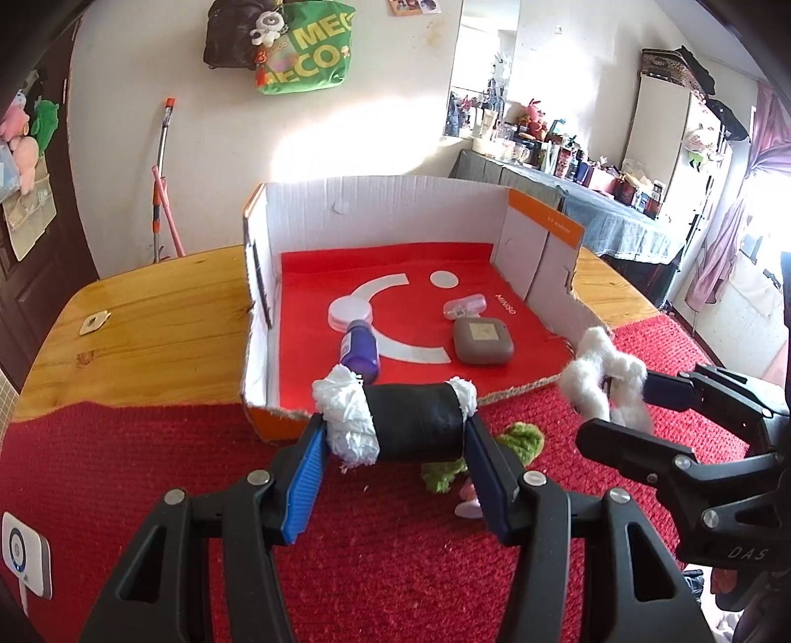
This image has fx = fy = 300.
[request] Does the black roll at (418,425) fit in 2.3 inches of space side to side? (Y/N)
[reply] Y
[request] Not the pixel distance, the real one: how far is the red cloth at (385,563) from the purple bottle at (358,344), in inches? Don't use digits.
[reply] five inches
[request] At what distance from the camera does the box at (534,242) appear, in inches? Don't use digits.
[reply] eleven inches
[request] what is distance of the purple bottle at (358,344) to the camera
Give it in inches. Don't use digits.
[reply] eight inches
[request] So how far away from us is the red cloth at (385,563) in this picture, in inches? Don't use digits.
[reply] five inches
